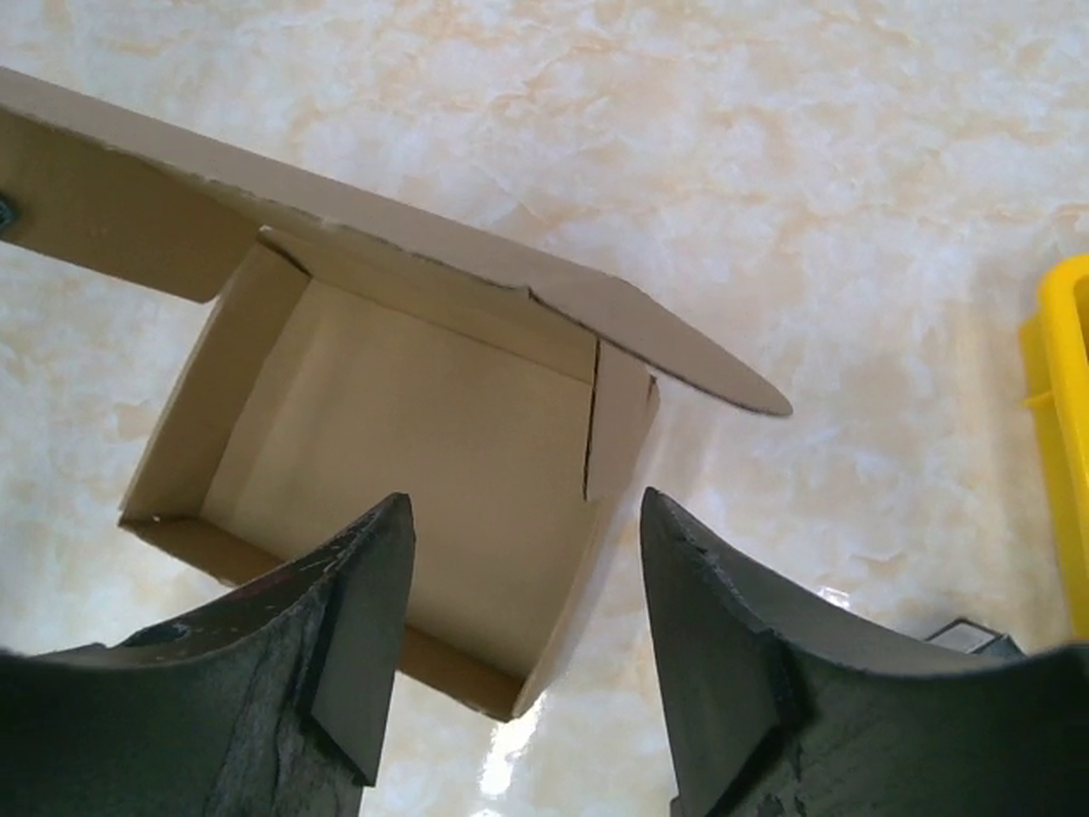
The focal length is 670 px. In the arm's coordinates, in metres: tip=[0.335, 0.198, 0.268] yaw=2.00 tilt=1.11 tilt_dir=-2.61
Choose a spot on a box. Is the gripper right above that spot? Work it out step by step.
Box: pixel (387, 349)
Spot straight below the gripper: (612, 546)
Offset right in the picture ≈ -0.145 m
Offset up in the picture ≈ 0.126 m
Picture right, in the arm's axes = (cos(yaw), sin(yaw)) = (cos(2.00), sin(2.00)) = (-0.416, 0.909)
Picture up, in the arm's axes = (-sin(yaw), cos(yaw)) = (-0.909, -0.416)
Move = offset right * picture right + offset up * picture up = -0.145 * (-0.416, 0.909) + 0.126 * (-0.909, -0.416) = (-0.054, -0.184) m
Target = tip + move = (0.335, 0.198) + (-0.054, -0.184) = (0.281, 0.014) m
Distance to move = sqrt((-0.054)^2 + (-0.184)^2) = 0.192 m
Lined up (within 0.02 m)? 0.192 >= 0.02, so no
